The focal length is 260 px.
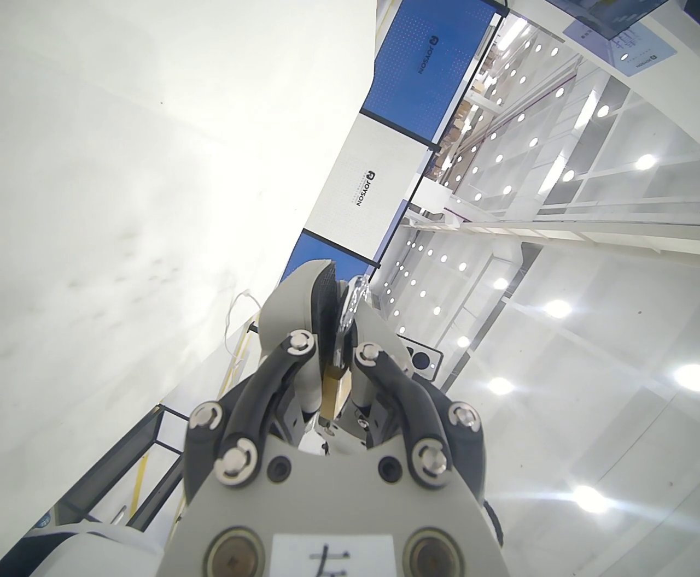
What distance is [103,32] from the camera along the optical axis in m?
0.085

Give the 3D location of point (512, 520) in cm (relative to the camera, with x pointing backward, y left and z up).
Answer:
(-395.4, -281.0, -380.4)

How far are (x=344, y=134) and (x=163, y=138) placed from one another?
1.533 feet

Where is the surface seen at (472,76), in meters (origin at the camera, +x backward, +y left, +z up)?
(-2.188, -1.160, 1.868)

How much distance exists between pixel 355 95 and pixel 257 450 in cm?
54.9

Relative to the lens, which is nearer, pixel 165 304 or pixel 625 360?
pixel 165 304

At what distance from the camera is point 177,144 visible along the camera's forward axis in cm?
15.1

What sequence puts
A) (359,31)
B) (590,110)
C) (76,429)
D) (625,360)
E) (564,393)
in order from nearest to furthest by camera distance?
(76,429), (359,31), (625,360), (564,393), (590,110)

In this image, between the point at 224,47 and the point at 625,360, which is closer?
the point at 224,47

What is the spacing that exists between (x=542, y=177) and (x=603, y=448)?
180.61 inches

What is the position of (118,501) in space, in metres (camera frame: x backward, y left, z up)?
(-1.810, 1.692, -1.620)

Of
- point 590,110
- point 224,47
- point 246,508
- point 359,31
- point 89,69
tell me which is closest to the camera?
point 246,508

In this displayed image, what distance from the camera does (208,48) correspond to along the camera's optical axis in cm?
13.5

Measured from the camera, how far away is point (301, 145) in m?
0.343

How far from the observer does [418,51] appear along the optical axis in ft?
7.140

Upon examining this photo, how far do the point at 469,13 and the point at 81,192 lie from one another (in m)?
3.253

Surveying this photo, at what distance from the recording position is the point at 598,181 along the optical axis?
3.870 meters

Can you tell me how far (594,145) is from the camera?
408.1cm

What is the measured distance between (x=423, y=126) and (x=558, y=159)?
13.139ft

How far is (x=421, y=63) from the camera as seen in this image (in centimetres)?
220.2

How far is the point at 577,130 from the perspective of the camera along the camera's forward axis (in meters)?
4.336

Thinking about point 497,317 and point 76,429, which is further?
point 497,317

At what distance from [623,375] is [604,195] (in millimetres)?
2662
